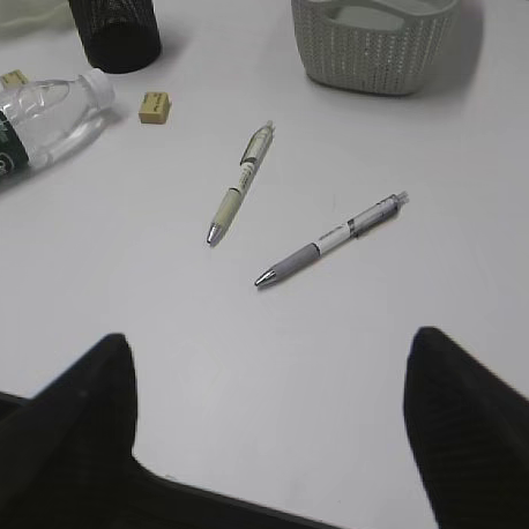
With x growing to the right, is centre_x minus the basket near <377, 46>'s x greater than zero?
no
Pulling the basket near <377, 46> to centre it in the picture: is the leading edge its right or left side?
left
